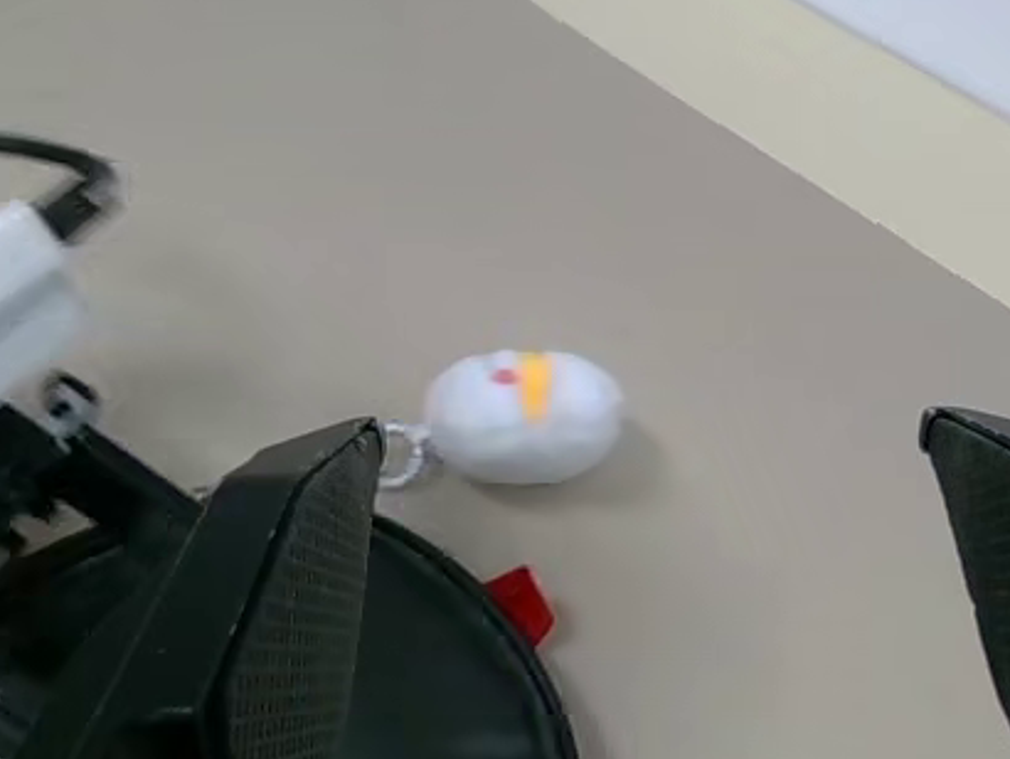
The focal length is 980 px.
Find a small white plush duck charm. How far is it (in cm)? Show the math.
Position in the image: (508, 415)
Opposite edges: (427, 420), (619, 414)
Span in the image = √((619 - 427)² + (420 - 414)²) = 192 px
Actual span ≈ 5.8 cm
Depth = focal length × actual span / span in the image = 980 × 5.8 / 192 = 29.6 cm
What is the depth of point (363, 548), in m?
0.097
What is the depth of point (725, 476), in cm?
33.4
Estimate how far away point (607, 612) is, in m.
0.290
